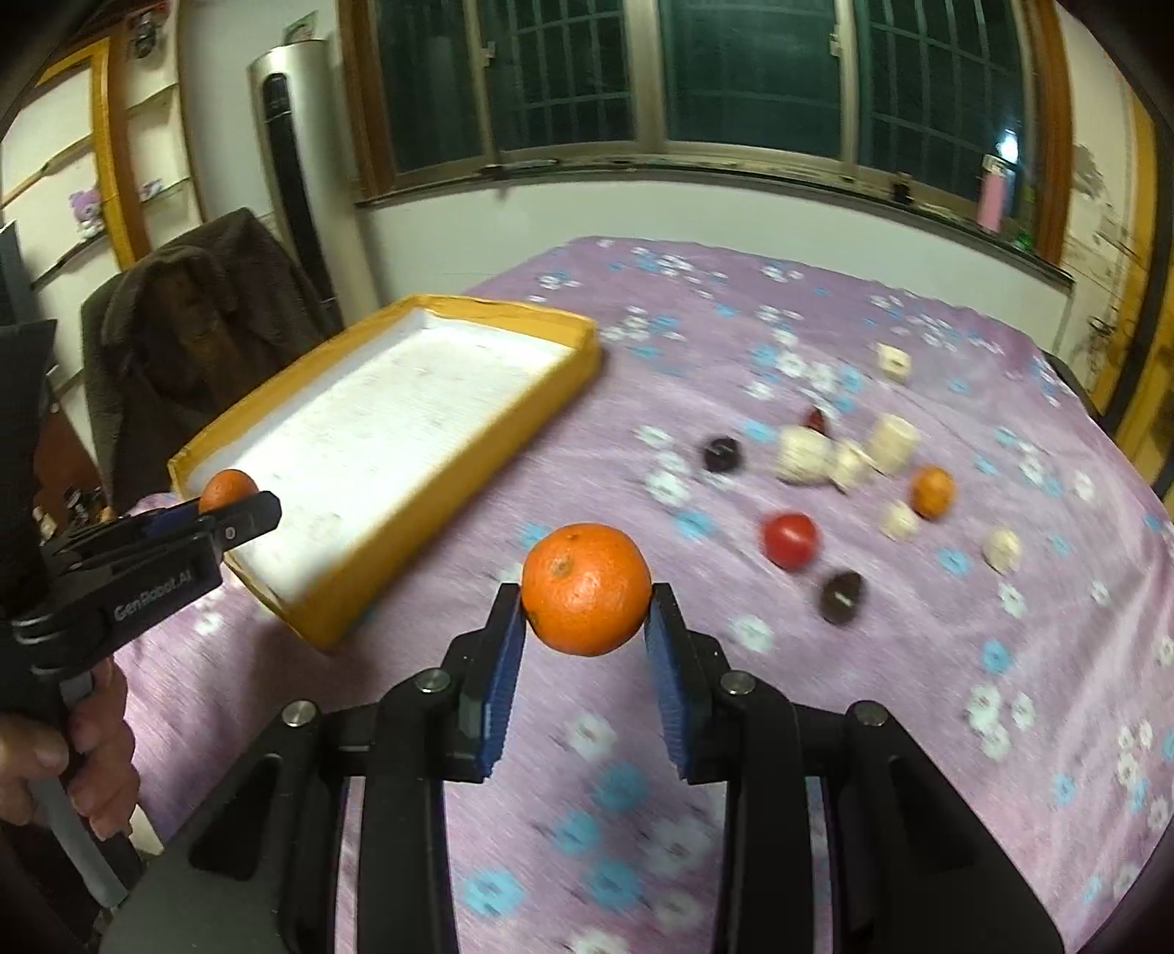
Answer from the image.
Question: In a horizontally flipped copy of this image, which side of the red fruit seen at 789,534 would the orange seen at 585,577 be on, left or right?
Answer: Right

Question: Suppose the orange seen at 585,577 and the red fruit seen at 789,534 swapped spots. In the image, which side of the red fruit seen at 789,534 would the orange seen at 585,577 then be on: right or left?
Answer: Right

